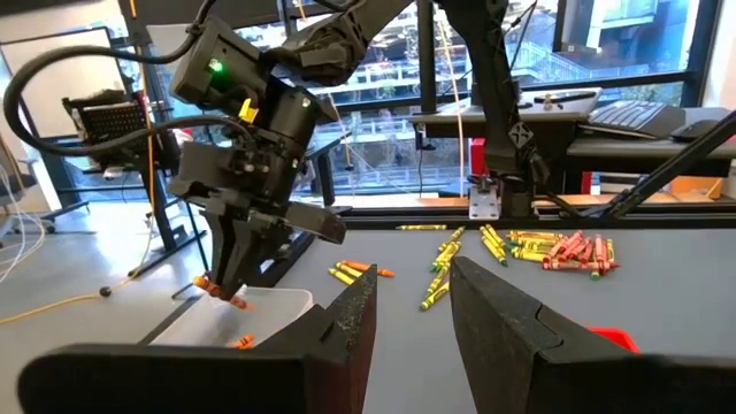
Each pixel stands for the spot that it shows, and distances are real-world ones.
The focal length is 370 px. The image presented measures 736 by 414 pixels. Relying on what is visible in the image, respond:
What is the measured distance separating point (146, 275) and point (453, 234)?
2.488 m

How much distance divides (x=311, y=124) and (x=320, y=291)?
248 millimetres

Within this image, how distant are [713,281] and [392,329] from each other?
1.278 ft

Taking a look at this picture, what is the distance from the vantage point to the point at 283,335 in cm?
6.3

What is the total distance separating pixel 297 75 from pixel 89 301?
255.3 centimetres

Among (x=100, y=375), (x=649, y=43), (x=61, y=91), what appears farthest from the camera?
(x=61, y=91)

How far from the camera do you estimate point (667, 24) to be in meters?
2.737

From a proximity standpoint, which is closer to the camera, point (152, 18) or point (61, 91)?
point (152, 18)

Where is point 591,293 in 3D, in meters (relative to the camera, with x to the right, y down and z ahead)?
(0.266, 0.100, 0.447)

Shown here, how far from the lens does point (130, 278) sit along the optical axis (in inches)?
95.57

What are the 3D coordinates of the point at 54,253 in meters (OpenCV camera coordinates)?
(-2.561, 0.346, 2.975)

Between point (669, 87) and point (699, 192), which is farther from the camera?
point (669, 87)

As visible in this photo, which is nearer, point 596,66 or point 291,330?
point 291,330

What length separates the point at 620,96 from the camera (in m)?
2.973

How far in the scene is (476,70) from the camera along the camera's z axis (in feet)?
1.769

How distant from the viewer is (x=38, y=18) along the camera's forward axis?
303.4 cm

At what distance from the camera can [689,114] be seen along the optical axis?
1011 millimetres

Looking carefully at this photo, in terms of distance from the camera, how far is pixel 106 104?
6.381 feet

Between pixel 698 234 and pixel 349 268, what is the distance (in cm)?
52.4

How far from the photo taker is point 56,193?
363.7 cm

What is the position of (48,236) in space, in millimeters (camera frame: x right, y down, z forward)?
(-2967, 235, 3385)

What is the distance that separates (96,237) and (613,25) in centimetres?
456.7

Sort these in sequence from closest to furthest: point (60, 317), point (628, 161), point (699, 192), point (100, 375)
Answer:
point (100, 375) < point (699, 192) < point (628, 161) < point (60, 317)
